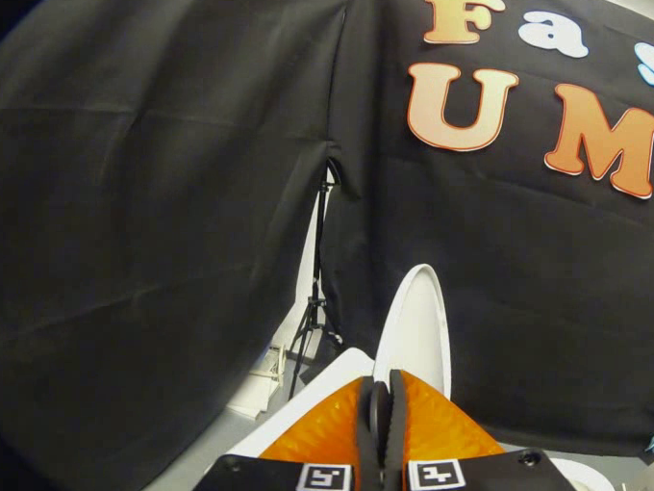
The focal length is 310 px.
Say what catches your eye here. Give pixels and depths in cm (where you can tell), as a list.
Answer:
- white toilet lid (418, 322)
- thin black tripod stand (314, 307): 124.6 cm

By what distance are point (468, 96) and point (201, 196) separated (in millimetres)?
827

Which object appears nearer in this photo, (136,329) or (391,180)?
(136,329)

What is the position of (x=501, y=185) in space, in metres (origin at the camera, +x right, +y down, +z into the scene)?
(0.501, -0.208, 0.802)

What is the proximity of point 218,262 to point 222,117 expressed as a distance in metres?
0.39

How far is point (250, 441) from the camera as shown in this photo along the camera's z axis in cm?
25.1

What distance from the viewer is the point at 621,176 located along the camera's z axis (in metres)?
0.59

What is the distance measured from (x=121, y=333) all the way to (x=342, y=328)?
922 mm

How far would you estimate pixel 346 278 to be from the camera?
1.20 meters

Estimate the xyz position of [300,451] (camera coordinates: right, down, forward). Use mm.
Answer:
(-12, 73, 79)

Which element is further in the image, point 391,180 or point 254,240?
point 391,180

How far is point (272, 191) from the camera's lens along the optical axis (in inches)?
34.78

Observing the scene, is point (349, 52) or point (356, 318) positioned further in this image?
point (356, 318)

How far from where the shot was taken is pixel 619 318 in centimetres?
63.8

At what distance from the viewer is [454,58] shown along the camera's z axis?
799 millimetres

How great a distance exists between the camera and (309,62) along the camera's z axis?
84.5cm

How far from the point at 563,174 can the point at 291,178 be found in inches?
31.98

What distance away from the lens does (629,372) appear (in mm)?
612
